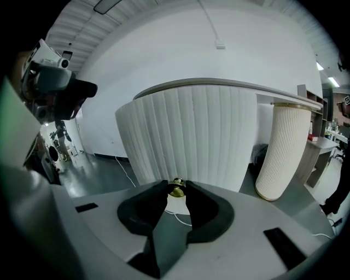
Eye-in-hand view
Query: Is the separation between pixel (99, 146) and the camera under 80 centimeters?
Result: No.
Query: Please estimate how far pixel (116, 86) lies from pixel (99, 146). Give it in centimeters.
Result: Roughly 185.5 centimeters.
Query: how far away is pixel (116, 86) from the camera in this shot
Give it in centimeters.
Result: Roughly 111.3 centimeters.
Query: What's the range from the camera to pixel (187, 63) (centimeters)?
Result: Roughly 72.8 centimeters.
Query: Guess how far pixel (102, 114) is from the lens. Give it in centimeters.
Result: Roughly 145.2 centimeters.
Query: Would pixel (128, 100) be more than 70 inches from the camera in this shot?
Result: No.
